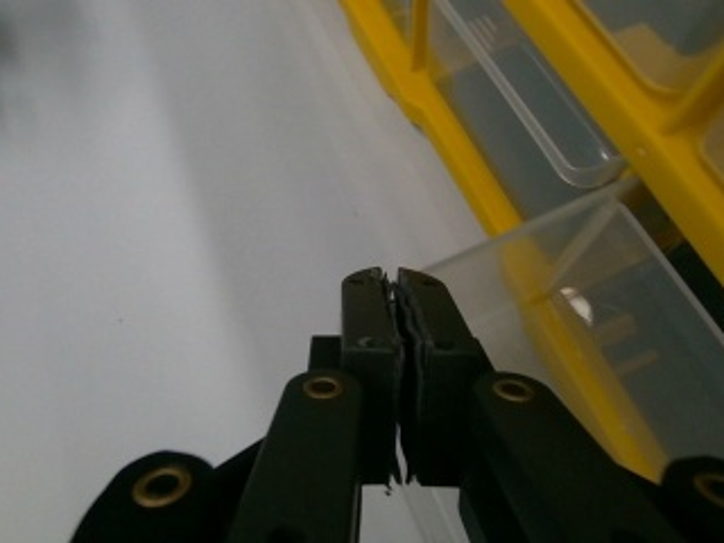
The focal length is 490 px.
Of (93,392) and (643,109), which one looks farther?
(93,392)

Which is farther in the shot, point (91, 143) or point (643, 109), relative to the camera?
point (91, 143)

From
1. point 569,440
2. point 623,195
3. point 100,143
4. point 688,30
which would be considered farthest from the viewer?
point 100,143

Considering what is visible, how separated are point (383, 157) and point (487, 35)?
0.347 ft

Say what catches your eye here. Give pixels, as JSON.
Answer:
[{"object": "clear drawer", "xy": [596, 340]}]

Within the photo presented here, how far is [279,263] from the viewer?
240mm

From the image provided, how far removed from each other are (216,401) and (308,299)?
0.062 meters

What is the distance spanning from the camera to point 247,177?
0.852 feet

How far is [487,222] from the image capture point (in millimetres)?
225

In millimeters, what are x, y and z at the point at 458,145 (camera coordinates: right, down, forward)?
(45, -59, 233)

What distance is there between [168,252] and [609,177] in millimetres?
200

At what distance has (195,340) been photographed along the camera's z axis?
0.229 meters

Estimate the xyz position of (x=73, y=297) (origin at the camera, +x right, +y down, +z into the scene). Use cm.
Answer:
(-14.7, 1.3, 24.2)

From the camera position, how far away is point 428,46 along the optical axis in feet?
0.746

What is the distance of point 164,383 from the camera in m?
0.223

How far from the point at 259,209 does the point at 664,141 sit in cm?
18.3

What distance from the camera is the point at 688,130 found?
113 millimetres

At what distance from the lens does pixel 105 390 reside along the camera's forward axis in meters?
0.224
